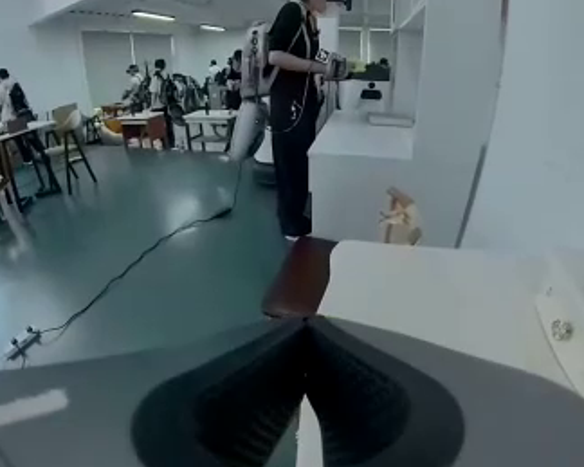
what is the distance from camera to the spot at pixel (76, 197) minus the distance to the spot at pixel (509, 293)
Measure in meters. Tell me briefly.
By about 2.19 m.

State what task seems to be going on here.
The person at the white counter seems to be working with a handheld device while wearing gear on their head and back, though the exact task isn't clear.

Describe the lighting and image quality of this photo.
The photo is indoors with a cool, dim tint, and it looks soft and low in detail, with bright reflections on the floor.

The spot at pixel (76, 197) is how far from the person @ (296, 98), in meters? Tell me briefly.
About 2.69 m apart.

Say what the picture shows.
A wide view of a large room with a green floor, where a person in dark clothes stands at a white counter, other people and tables are in the background, and dark gripper parts fill the bottom edge.

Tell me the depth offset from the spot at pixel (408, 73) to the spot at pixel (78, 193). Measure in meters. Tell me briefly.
1.36 m more distance.

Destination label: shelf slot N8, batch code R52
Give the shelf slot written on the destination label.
The shelf slot on the label is N8.

